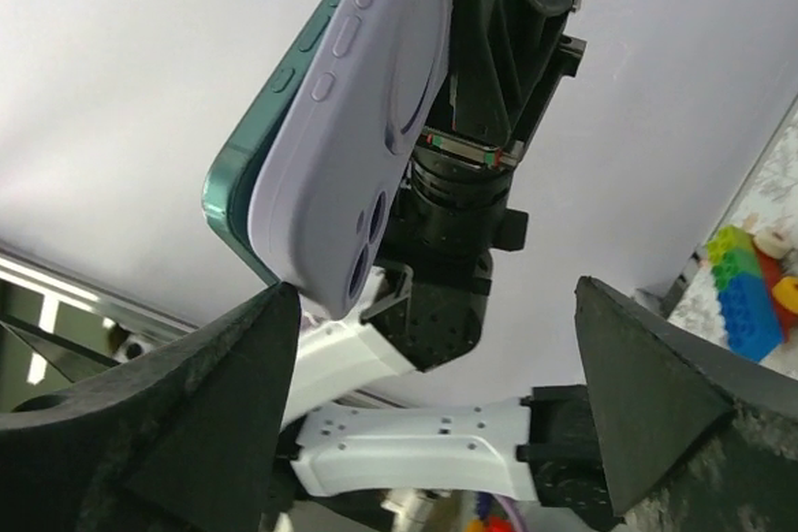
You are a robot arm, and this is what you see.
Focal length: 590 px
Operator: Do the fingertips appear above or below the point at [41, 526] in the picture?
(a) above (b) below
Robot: a
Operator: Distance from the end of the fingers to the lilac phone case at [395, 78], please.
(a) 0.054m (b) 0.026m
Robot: a
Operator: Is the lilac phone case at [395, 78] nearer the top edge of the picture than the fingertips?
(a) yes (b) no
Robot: a
